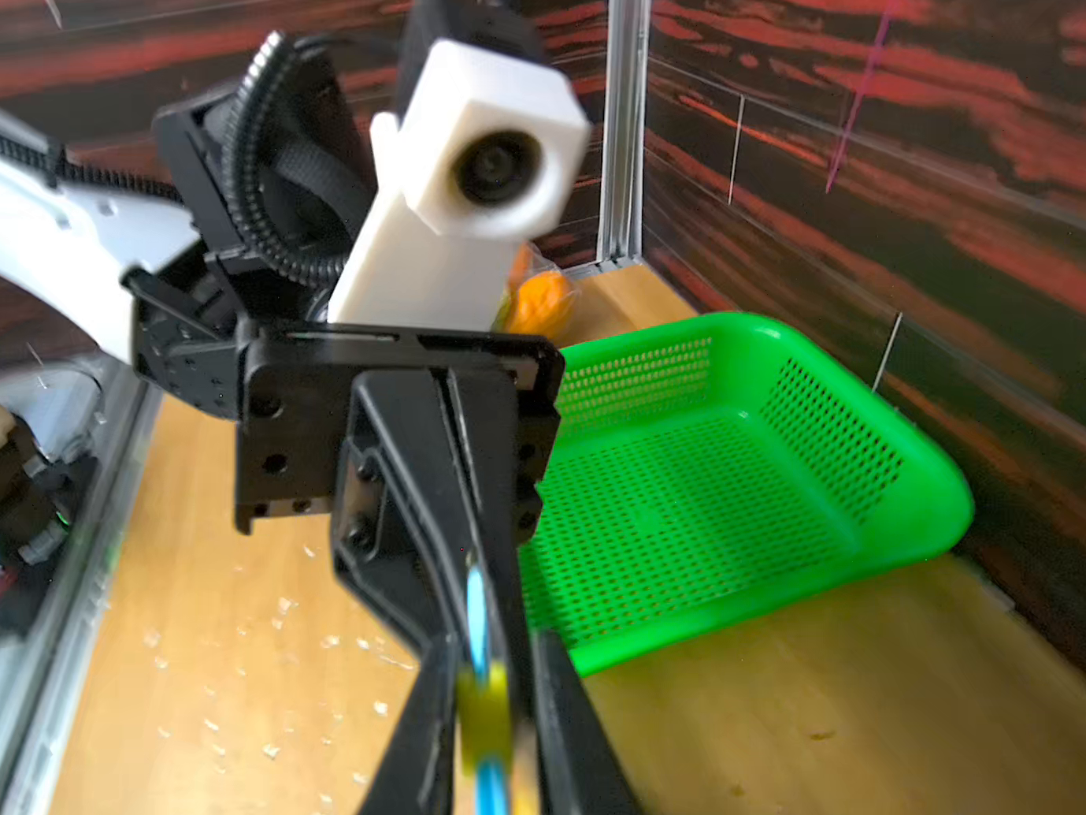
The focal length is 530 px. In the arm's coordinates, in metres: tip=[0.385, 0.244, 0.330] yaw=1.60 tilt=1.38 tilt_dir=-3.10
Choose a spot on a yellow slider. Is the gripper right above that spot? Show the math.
Yellow slider: pixel (485, 707)
Spot straight below the gripper: (485, 667)
Error right in the image: about 0.000 m
Error up in the image: about -0.005 m
Image right, in the arm's axes = (cos(yaw), sin(yaw)) = (cos(1.60), sin(1.60)) = (-0.029, 1.000)
Image up, in the arm's axes = (-sin(yaw), cos(yaw)) = (-1.000, -0.029)
Move = error right * image right + error up * image up = 0.000 * (-0.029, 1.000) + (-0.005) * (-1.000, -0.029) = (0.005, 0.000) m
New position = tip + move = (0.385, 0.244) + (0.005, 0.000) = (0.390, 0.244) m
Length of the move = sqrt(0.005^2 + 0.000^2) = 0.005 m
Lined up (within 0.02 m)? 0.005 < 0.02, so yes
